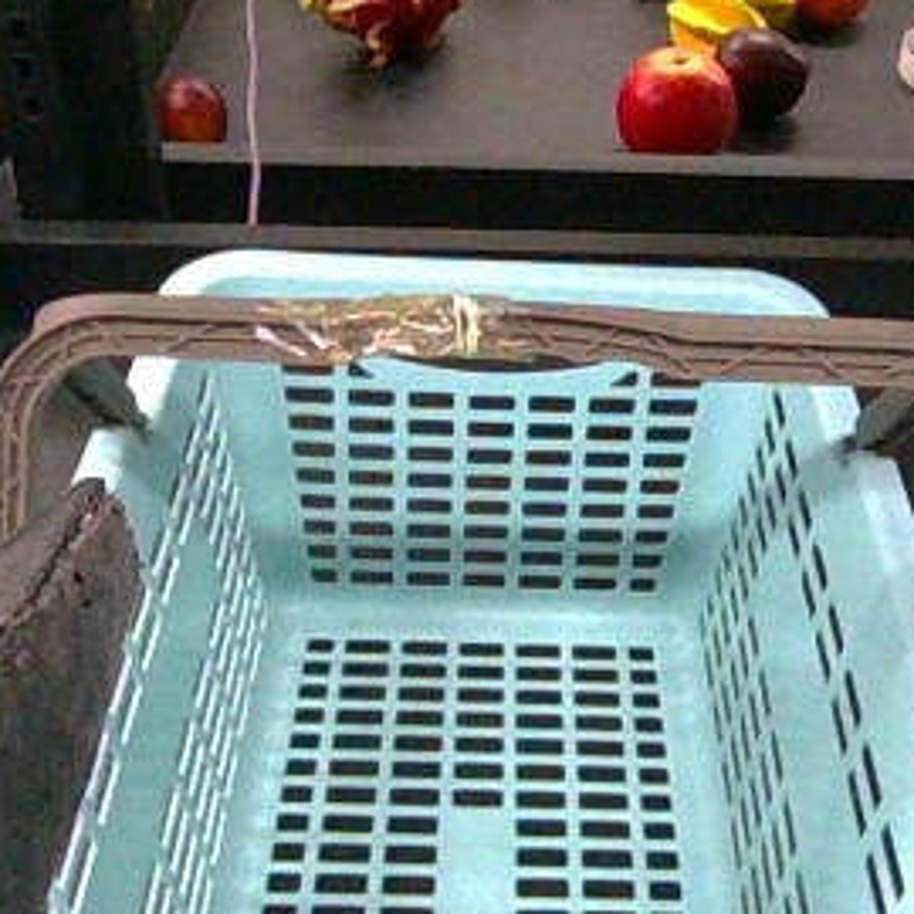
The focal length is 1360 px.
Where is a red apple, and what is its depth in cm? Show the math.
Location: (678, 110)
Opposite edges: (617, 101), (736, 101)
Size in pixels = 736 - 617 = 119 px
True size ≈ 9.6 cm
Distance = focal length * true size / size in pixels = 1360 * 9.6 / 119 = 109.7 cm
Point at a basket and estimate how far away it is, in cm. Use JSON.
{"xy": [526, 739], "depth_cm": 63.9}
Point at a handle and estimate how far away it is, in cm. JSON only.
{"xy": [905, 357], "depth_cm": 39.6}
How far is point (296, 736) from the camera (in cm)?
63.8
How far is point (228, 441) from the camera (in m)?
0.66
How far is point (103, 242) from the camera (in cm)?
86.4
